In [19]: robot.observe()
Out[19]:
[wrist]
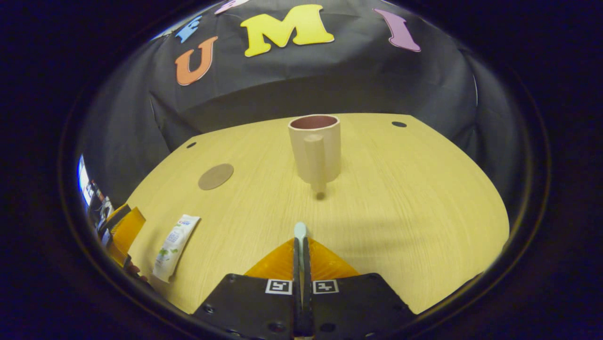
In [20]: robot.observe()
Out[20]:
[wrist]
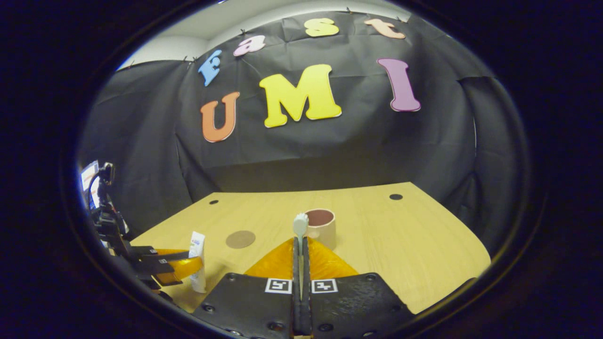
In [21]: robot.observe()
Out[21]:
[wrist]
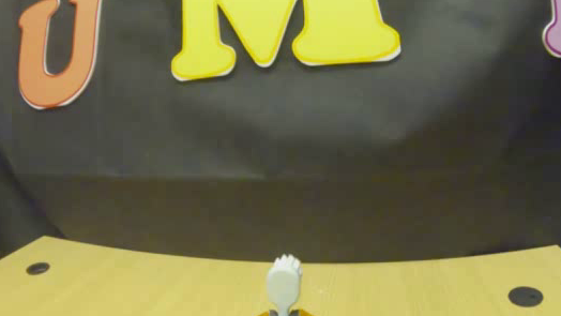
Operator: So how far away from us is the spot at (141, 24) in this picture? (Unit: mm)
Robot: 531
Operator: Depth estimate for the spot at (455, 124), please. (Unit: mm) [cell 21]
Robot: 428
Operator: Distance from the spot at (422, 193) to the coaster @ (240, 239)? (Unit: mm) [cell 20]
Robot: 658
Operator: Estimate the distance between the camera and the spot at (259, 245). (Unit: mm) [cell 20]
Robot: 340
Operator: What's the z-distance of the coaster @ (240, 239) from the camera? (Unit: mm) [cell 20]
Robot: 366
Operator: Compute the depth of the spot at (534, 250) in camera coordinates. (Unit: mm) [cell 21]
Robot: 446
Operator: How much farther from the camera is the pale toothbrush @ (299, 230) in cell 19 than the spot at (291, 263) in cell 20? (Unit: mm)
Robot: 66
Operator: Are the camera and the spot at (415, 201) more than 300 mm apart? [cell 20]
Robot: Yes.
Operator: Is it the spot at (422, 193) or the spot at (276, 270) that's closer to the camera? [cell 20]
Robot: spot at (276, 270)
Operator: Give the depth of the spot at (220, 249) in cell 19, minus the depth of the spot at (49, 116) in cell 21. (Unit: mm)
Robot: -431
